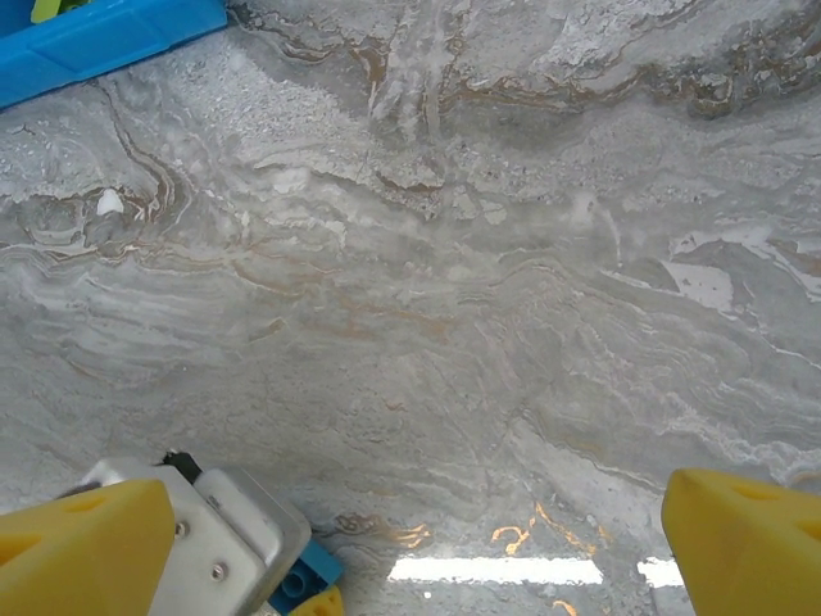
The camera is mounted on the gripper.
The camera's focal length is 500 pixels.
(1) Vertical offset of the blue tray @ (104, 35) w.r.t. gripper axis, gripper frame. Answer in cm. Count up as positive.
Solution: +9.3
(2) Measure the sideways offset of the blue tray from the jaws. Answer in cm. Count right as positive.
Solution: -18.1
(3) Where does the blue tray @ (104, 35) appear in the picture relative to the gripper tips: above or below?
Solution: above
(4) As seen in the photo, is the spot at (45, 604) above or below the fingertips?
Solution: below
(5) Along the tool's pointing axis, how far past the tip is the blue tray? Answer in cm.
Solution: 26.3
